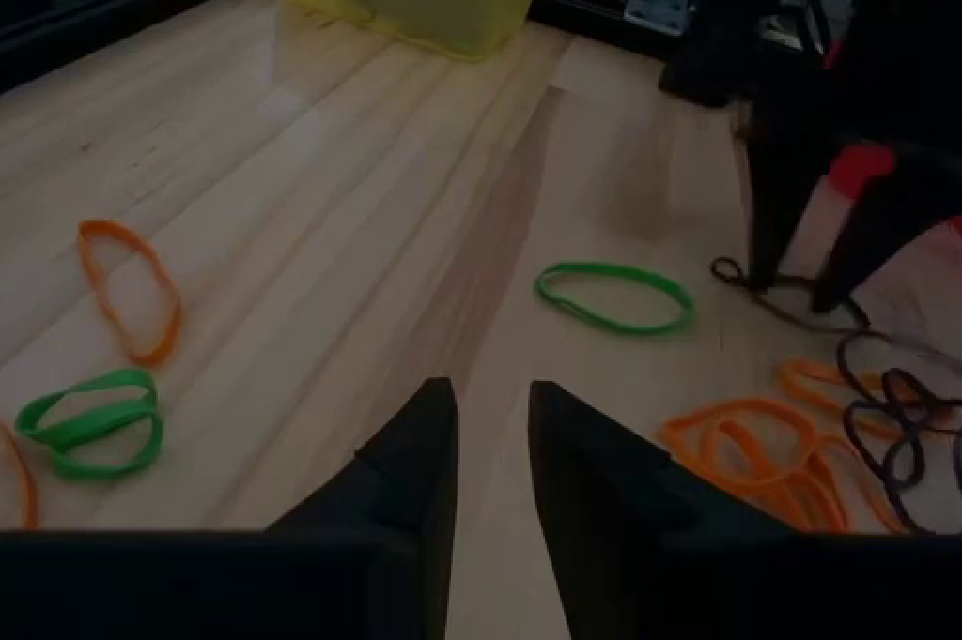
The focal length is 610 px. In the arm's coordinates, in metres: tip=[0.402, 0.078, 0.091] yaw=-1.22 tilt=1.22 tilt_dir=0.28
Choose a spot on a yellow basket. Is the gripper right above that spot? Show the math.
Yellow basket: at (449, 8)
Going straight down, the gripper lands at: (422, 618)
Offset right in the picture ≈ 0.000 m
Offset up in the picture ≈ 0.374 m
Picture right, in the arm's axes = (cos(yaw), sin(yaw)) = (cos(-1.22), sin(-1.22)) = (0.344, -0.939)
Picture up, in the arm's axes = (-sin(yaw), cos(yaw)) = (0.939, 0.344)
Move = offset right * picture right + offset up * picture up = 0.000 * (0.344, -0.939) + 0.374 * (0.939, 0.344) = (0.351, 0.129) m
New position = tip + move = (0.402, 0.078) + (0.351, 0.129) = (0.753, 0.207) m
Distance to move = sqrt(0.351^2 + 0.129^2) = 0.374 m
Lined up (within 0.02 m)? 0.374 >= 0.02, so no
